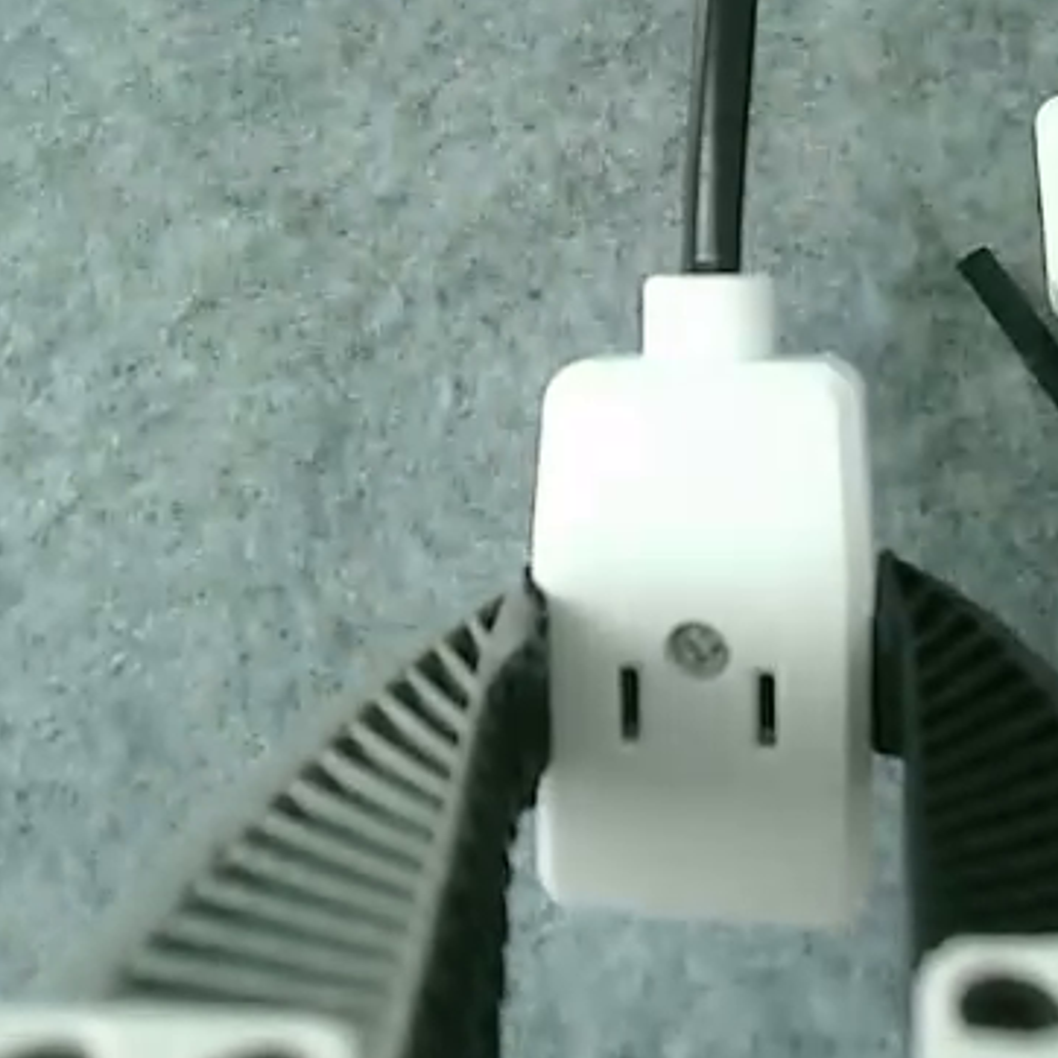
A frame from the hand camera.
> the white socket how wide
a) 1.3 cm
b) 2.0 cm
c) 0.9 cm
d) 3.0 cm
d)
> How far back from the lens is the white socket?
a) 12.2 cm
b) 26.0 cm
a)
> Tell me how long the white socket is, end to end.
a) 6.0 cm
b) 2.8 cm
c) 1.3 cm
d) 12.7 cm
a)
